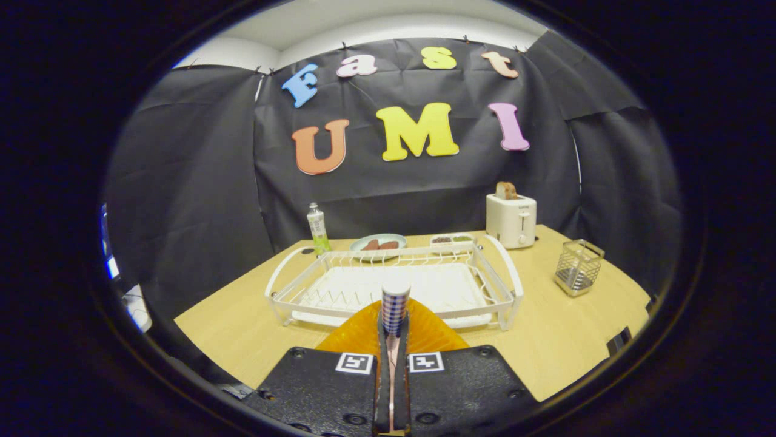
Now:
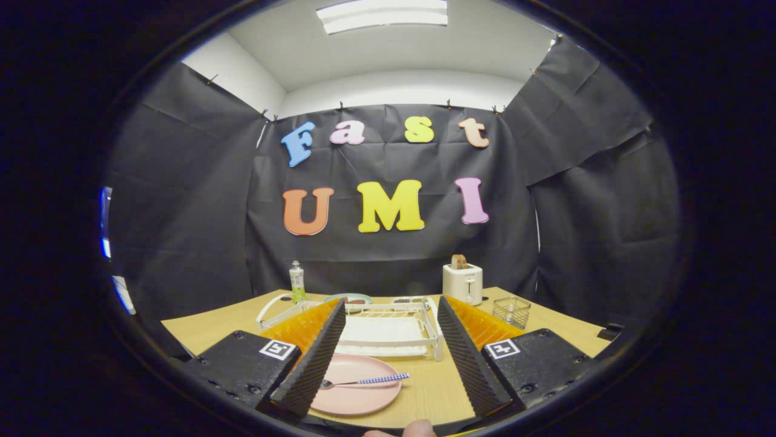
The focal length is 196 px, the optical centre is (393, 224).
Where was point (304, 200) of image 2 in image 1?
[316, 136]
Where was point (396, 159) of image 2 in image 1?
[417, 84]
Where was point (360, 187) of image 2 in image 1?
[379, 113]
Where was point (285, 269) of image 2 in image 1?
[304, 215]
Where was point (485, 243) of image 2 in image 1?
[527, 173]
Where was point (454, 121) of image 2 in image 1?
[476, 53]
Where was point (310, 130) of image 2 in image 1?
[313, 71]
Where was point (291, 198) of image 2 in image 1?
[301, 137]
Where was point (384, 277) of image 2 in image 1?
[418, 212]
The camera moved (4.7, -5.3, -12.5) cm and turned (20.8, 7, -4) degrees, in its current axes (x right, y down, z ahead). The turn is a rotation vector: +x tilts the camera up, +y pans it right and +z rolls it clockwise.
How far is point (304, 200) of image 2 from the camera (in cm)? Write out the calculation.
Same point in image 1: (316, 136)
Lens distortion: too large to triangulate
Depth: about 101.8 cm
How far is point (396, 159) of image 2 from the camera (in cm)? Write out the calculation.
Same point in image 1: (417, 84)
Lens distortion: too large to triangulate
Depth: about 109.1 cm
